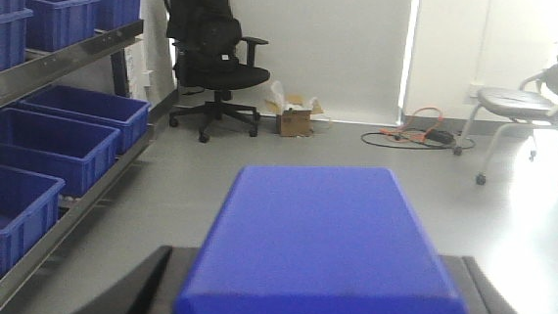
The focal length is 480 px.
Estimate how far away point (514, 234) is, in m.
2.220
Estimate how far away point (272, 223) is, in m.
0.093
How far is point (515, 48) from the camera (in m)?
3.107
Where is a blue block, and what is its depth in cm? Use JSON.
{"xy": [318, 250], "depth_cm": 8.4}
